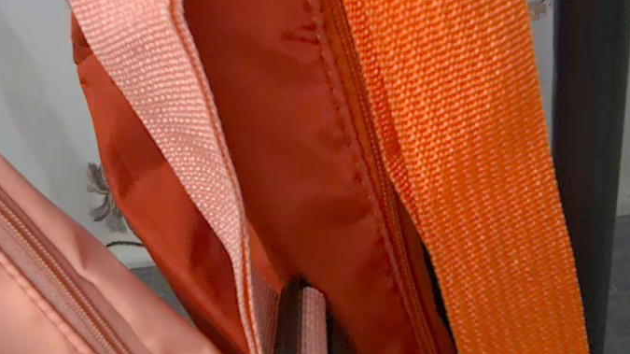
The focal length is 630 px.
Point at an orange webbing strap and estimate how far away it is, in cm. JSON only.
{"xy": [416, 51], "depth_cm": 12.1}
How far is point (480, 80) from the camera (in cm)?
12.5
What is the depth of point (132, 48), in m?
0.14
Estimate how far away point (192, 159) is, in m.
0.14
